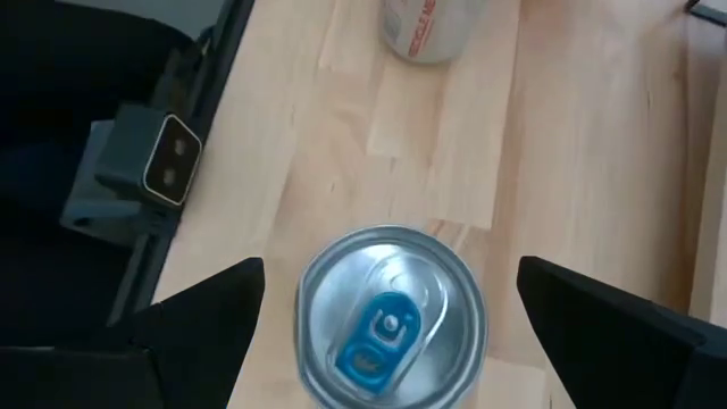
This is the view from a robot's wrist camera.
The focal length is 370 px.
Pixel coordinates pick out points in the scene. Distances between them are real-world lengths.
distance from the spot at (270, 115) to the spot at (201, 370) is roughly 19.6 centimeters
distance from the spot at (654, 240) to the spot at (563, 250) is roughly 6.7 centimeters
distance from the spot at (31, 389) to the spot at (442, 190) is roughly 22.3 centimeters
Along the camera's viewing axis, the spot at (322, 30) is 26.2 centimeters out.
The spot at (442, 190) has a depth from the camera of 24.2 centimeters.
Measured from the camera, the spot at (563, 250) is 24.0 centimeters away.
